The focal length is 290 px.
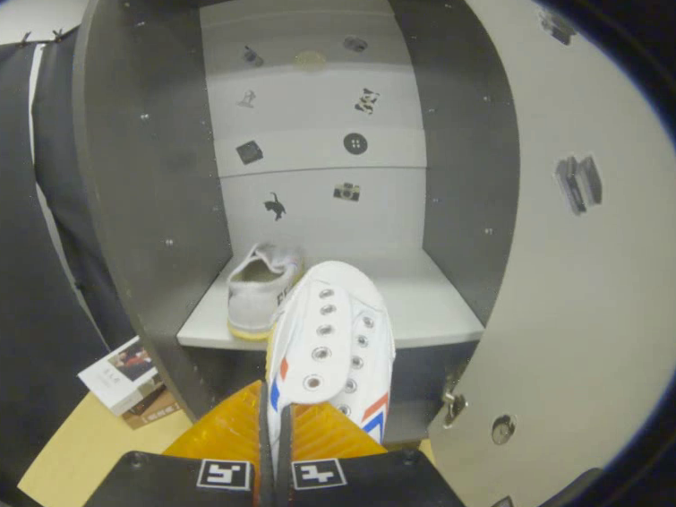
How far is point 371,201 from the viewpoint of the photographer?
46.9 cm

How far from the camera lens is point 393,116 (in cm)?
41.1

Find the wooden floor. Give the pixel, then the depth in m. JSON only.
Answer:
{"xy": [89, 461], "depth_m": 0.247}

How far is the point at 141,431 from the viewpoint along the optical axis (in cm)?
36.3

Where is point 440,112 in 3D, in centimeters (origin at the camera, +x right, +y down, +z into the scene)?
(15.4, -22.0, 34.5)

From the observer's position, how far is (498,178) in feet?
0.835

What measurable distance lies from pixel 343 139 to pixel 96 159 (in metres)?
0.347

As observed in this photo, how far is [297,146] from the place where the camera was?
42.8 cm

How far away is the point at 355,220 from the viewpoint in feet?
1.582

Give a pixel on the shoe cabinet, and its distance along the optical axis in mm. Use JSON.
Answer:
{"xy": [133, 166], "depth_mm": 217}

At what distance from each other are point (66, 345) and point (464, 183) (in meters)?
1.066

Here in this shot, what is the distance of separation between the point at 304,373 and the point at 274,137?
16.01 inches

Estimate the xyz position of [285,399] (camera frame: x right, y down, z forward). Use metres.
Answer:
(-0.021, 0.077, 0.118)

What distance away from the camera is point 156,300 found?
0.818 ft

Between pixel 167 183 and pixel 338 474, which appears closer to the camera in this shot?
pixel 338 474

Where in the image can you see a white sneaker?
(332, 345)

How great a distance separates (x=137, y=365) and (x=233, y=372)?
0.707 ft

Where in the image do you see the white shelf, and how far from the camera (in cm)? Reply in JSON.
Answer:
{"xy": [429, 309], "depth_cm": 34.5}

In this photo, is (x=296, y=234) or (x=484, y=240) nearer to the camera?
(x=484, y=240)

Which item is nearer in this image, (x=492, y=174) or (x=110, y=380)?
(x=492, y=174)

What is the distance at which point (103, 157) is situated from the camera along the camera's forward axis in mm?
174
